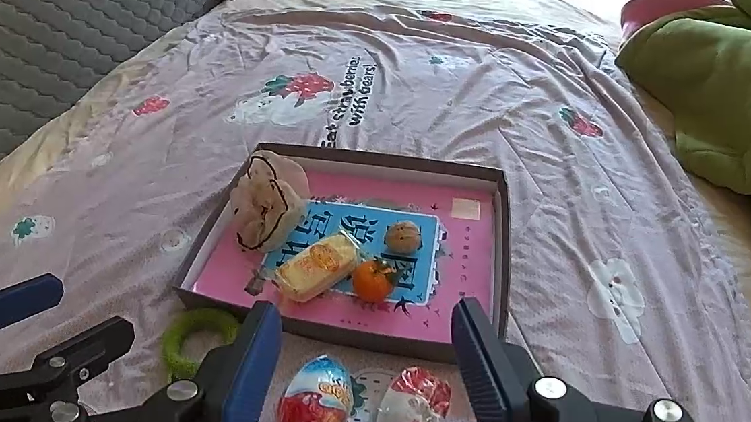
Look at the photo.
Query: Which direction should the walnut be nudged, left or right, to bring it sideways toward the soft pouch in the picture?
A) right
B) left
Result: B
Query: Would the shallow box at x=498, y=244 be on the left or right hand side of a person looking over the camera's shoulder?
A) left
B) right
Result: B
Query: After mirroring the image left-to-right, which would appear higher, the wrapped cake or the soft pouch?
A) the soft pouch
B) the wrapped cake
Result: A
Query: Select true or false: the walnut is to the left of the soft pouch.
A) true
B) false
Result: B
Query: If the image is split into two equal columns numbered 0 and 1 from the right, which holds the shallow box at x=498, y=244, column 1 or column 0?
A) column 1
B) column 0
Result: B
